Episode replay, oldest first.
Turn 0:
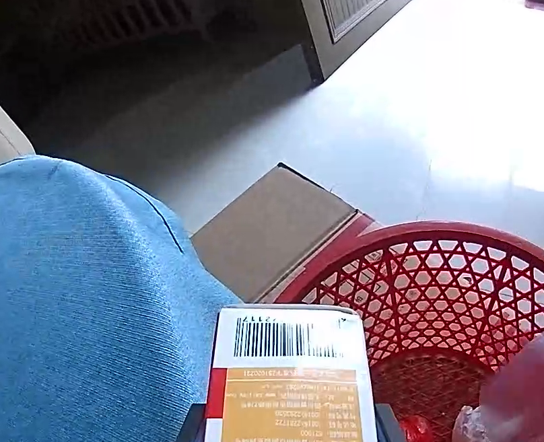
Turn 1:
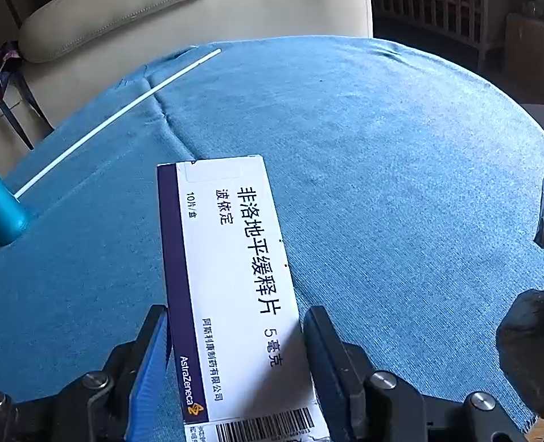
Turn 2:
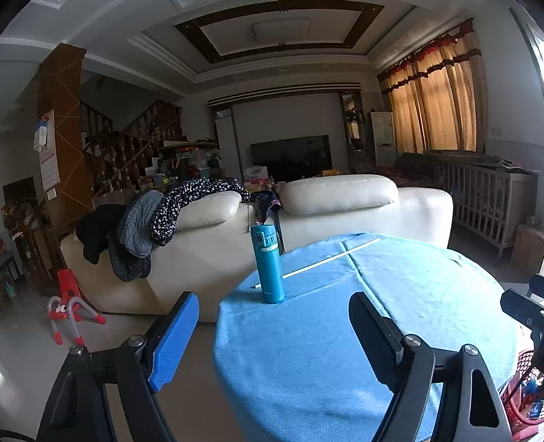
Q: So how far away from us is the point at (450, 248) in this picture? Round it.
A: 67 inches
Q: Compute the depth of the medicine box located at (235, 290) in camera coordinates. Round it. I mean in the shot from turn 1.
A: 5 inches
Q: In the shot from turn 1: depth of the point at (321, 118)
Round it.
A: 17 inches
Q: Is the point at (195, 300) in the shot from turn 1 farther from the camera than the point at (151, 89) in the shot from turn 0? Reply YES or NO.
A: NO
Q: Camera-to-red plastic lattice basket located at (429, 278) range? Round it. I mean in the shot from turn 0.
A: 11 inches
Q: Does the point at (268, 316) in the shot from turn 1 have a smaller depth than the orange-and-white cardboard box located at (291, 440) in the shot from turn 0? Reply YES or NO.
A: NO
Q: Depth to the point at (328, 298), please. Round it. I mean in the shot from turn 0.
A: 11 inches
